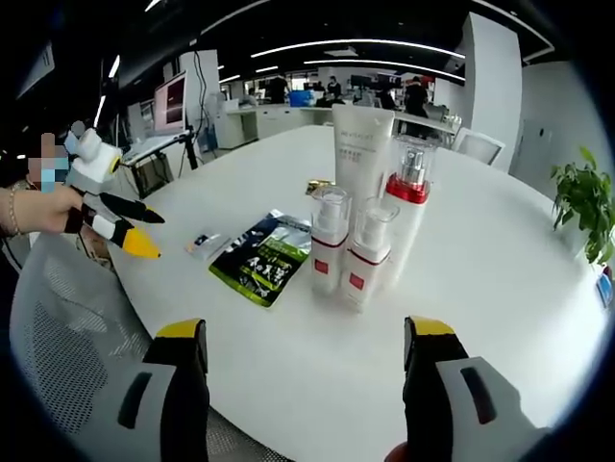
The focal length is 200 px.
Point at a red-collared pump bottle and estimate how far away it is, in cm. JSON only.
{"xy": [332, 201], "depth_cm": 15.4}
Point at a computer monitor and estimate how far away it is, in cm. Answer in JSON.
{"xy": [169, 96], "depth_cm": 54.5}
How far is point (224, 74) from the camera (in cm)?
391.3
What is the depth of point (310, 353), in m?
0.17
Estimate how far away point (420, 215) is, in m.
0.16
